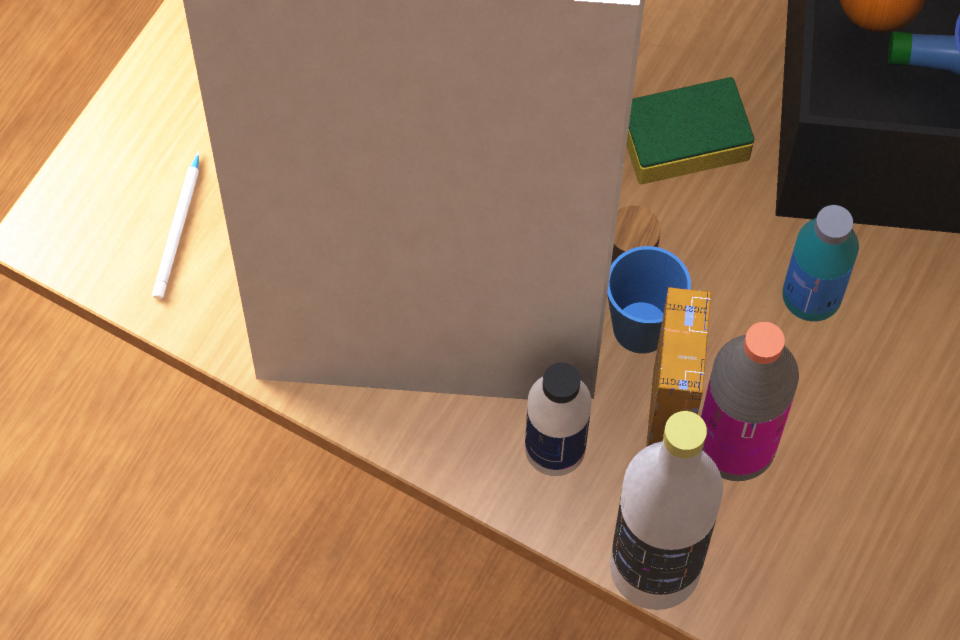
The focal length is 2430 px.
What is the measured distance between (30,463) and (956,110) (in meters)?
1.111

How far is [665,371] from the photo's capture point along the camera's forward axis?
1917mm

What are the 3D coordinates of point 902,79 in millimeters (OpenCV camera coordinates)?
(385, -219, 2216)

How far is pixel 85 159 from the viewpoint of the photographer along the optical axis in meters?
2.180

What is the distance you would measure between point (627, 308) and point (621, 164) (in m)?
0.429

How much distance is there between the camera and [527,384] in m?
2.056

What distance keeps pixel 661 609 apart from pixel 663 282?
0.281 m

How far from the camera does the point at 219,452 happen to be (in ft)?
8.885

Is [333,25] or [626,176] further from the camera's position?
[626,176]

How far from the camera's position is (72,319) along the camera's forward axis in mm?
2775

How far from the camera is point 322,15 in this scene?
154.2 centimetres

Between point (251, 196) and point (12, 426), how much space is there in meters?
1.027

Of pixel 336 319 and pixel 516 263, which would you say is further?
pixel 336 319

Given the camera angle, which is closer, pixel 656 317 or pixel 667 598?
pixel 667 598

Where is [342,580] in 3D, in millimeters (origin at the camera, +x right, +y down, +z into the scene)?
(-150, 283, 2647)

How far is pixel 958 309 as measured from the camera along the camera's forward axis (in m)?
2.124

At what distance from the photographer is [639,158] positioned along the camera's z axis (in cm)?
214.1

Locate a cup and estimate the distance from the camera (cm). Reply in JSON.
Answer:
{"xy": [642, 294], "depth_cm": 210.9}
